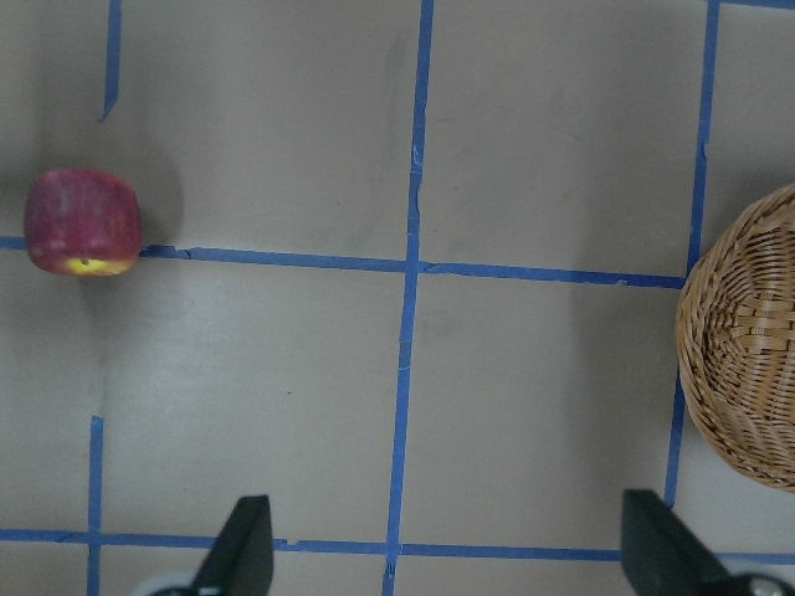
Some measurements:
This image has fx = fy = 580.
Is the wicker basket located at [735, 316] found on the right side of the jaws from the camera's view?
Yes
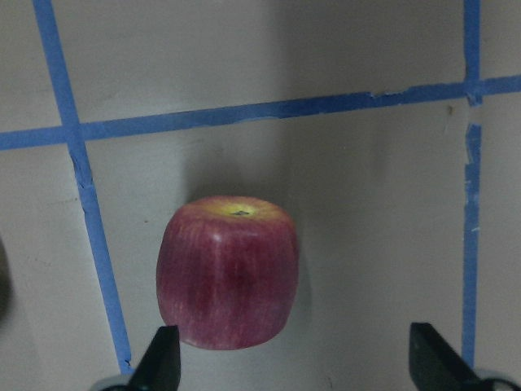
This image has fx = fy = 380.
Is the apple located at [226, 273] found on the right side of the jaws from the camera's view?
No
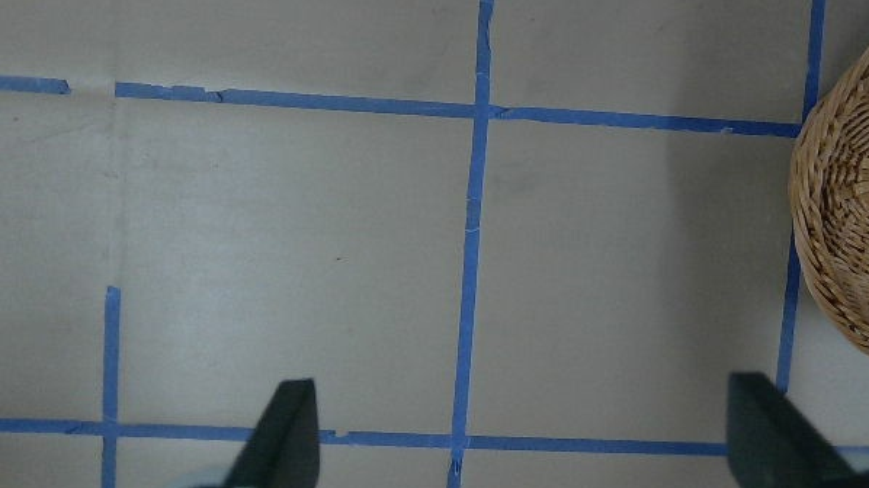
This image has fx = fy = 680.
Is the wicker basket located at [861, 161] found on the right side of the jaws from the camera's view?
Yes
